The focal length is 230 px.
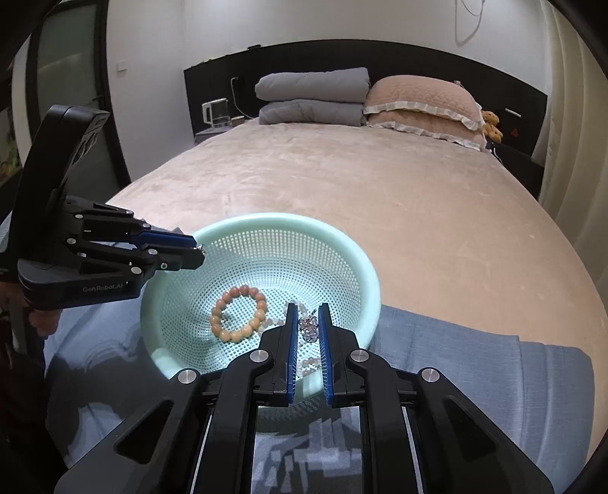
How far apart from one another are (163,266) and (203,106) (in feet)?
5.683

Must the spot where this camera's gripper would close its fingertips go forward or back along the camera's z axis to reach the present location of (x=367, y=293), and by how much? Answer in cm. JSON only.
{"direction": "forward", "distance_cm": 5.1}

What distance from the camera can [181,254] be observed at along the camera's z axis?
0.529 ft

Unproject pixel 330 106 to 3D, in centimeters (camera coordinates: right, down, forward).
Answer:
(13.6, -76.4, 105.0)

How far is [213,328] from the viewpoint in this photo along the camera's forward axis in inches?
8.86

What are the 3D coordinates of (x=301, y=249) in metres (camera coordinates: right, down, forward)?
(-0.003, -0.004, 0.268)

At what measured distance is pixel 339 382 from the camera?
6.8 cm

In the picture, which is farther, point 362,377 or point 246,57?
point 246,57

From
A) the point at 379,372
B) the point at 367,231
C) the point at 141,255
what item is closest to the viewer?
the point at 379,372

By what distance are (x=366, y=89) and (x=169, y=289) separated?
124.2 centimetres

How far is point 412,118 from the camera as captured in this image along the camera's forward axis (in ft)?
3.209

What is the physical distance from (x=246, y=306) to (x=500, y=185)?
80.7cm

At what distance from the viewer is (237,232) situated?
0.264 meters

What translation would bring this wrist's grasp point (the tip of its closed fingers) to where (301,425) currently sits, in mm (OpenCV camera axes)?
(-4, 112, 33)

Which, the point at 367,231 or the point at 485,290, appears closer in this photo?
the point at 485,290

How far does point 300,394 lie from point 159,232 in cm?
15.8

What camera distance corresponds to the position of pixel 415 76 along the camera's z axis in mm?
928

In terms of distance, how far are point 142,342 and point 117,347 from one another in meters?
0.042

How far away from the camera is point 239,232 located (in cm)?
26.5

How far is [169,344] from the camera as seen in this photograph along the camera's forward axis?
0.528 ft

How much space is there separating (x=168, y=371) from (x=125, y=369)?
141mm

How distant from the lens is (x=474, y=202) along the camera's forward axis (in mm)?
438

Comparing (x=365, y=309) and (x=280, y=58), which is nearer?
(x=365, y=309)

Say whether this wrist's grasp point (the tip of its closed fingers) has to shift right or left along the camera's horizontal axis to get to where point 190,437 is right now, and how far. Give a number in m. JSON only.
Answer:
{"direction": "left", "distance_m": 0.034}

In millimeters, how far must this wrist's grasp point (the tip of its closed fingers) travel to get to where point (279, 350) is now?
47

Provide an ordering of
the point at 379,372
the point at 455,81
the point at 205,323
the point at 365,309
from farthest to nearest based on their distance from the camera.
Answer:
the point at 455,81 > the point at 205,323 > the point at 365,309 > the point at 379,372

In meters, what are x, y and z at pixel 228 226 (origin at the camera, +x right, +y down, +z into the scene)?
(-0.086, -0.030, 0.257)
